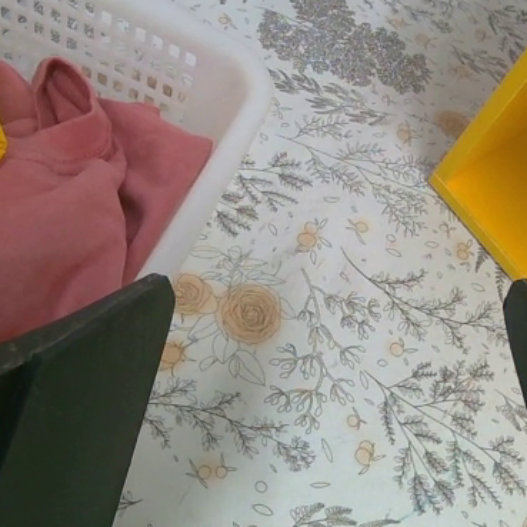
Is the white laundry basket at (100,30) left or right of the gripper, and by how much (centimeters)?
left by 13.3 centimetres
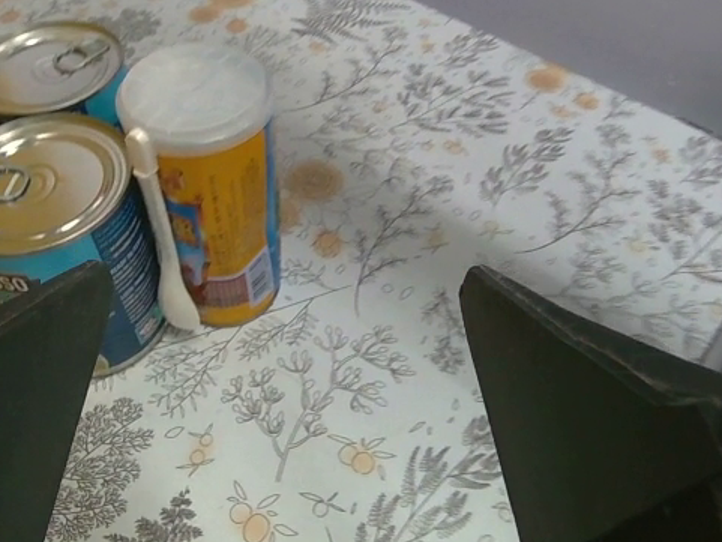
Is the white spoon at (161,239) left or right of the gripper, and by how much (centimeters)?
left by 5.7 centimetres
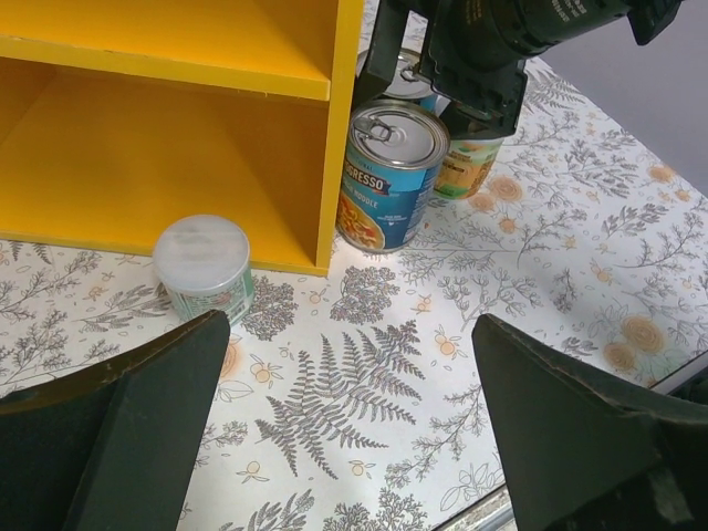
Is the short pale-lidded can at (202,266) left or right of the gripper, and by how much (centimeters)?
left by 10.5 centimetres
